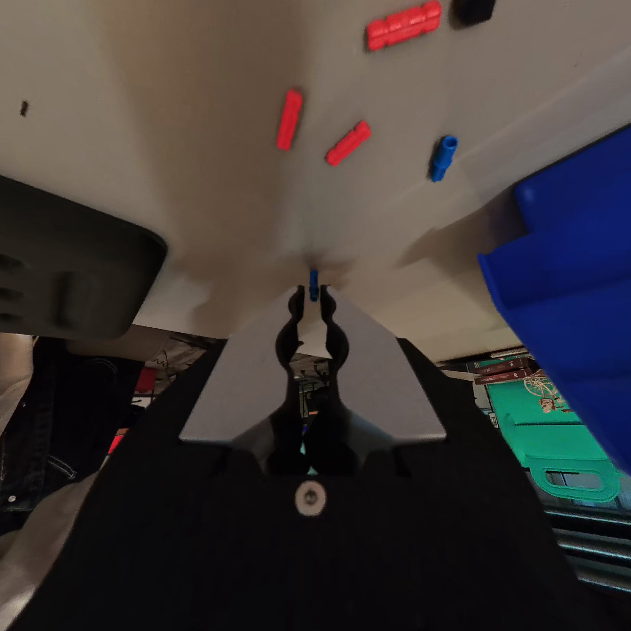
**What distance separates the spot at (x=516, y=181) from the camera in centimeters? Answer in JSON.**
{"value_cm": 10.6}

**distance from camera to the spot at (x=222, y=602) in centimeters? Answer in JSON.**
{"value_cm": 3.8}

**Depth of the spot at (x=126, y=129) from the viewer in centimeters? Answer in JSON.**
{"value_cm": 7.9}

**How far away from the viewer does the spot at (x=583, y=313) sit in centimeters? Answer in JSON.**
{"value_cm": 7.9}

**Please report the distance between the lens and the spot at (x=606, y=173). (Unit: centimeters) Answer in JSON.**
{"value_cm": 8.6}

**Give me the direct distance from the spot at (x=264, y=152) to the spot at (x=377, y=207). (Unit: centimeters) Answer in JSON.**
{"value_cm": 5.2}

